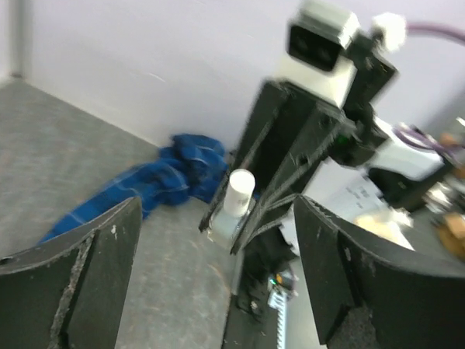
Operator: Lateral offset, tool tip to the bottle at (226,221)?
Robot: That's 0.2 inches to the right.
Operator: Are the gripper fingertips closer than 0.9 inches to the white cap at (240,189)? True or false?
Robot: false
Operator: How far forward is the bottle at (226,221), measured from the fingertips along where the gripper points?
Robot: Something like 0.8 inches.
